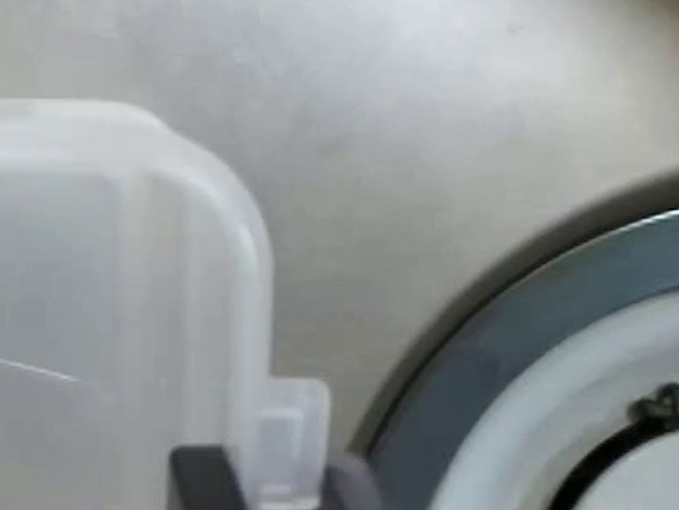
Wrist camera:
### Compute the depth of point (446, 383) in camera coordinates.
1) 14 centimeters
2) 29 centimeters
2

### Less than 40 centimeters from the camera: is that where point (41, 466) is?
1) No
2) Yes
2

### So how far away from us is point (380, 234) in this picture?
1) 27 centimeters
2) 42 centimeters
1

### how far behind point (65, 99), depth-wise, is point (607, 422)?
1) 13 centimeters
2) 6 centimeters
2

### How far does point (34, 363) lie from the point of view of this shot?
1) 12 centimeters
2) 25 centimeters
2

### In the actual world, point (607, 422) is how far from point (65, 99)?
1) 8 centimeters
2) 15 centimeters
2

